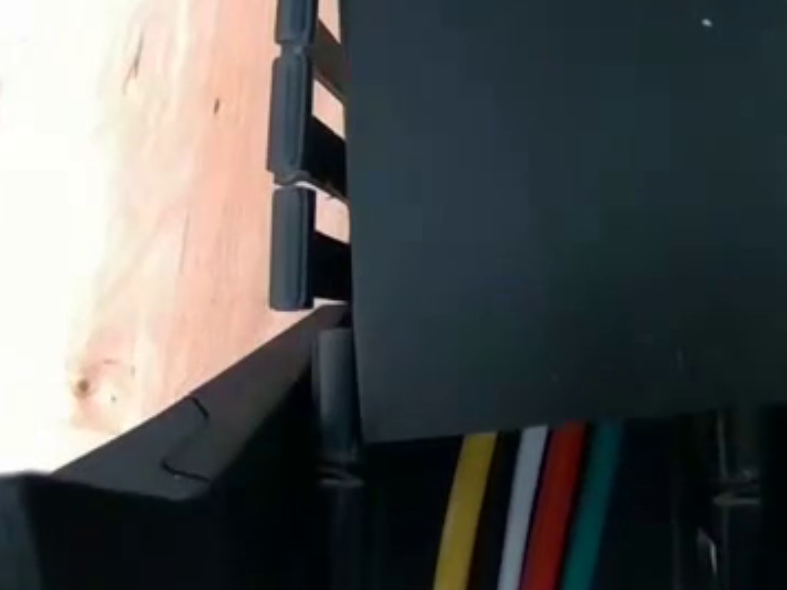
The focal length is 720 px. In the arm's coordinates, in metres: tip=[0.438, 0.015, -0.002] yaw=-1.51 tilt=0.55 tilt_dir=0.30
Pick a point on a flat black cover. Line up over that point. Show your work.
Flat black cover: pixel (613, 127)
Going straight down, the gripper lands at: (529, 344)
Gap right in the picture ≈ 0.012 m
Gap up in the picture ≈ 0.021 m
Picture right, in the arm's axes = (cos(yaw), sin(yaw)) = (cos(-1.51), sin(-1.51)) = (0.061, -0.998)
Picture up, in the arm's axes = (-sin(yaw), cos(yaw)) = (0.998, 0.061)
Move = gap right · picture right + gap up · picture up = 0.012 · (0.061, -0.998) + 0.021 · (0.998, 0.061) = (0.022, -0.011) m
New position = tip + move = (0.438, 0.015) + (0.022, -0.011) = (0.460, 0.004) m
Distance to move = √(0.022² + (-0.011)²) = 0.025 m
Lined up already (within 0.02 m)? 0.025 ≥ 0.02, so no
